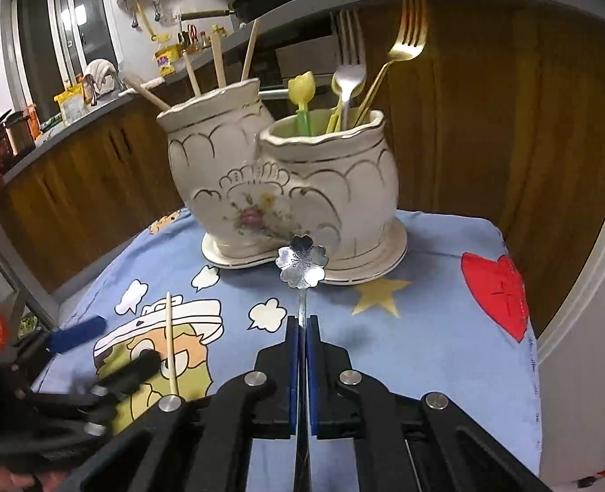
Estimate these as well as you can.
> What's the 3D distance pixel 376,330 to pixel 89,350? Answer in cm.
26.2
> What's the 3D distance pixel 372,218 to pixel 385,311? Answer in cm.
6.7
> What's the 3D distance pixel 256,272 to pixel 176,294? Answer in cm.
8.1
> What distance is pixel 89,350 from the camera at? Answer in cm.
19.2
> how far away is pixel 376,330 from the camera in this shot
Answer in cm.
17.2
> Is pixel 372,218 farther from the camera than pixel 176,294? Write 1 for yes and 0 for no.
0
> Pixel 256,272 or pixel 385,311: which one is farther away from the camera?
pixel 256,272
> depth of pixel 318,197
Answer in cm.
15.1
